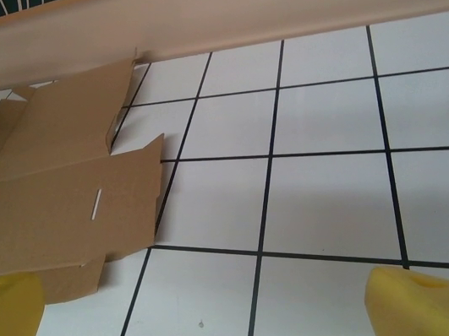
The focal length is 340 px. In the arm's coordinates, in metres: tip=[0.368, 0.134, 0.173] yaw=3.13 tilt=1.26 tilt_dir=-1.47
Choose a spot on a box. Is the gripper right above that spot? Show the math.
Box: at (62, 207)
Where the gripper would land: below the image
Error right in the image ≈ -0.212 m
Error up in the image ≈ 0.189 m
Image right, in the arm's axes = (cos(yaw), sin(yaw)) = (cos(3.13), sin(3.13)) = (-1.000, 0.012)
Image up, in the arm's axes = (-sin(yaw), cos(yaw)) = (-0.012, -1.000)
Move = error right × image right + error up × image up = -0.212 × (-1.000, 0.012) + 0.189 × (-0.012, -1.000) = (0.210, -0.192) m
Goal = tip + move = (0.368, 0.134) + (0.210, -0.192) = (0.578, -0.058) m
Length of the move = √(0.210² + (-0.192)²) = 0.285 m
Lined up (within 0.02 m)? 0.285 ≥ 0.02, so no
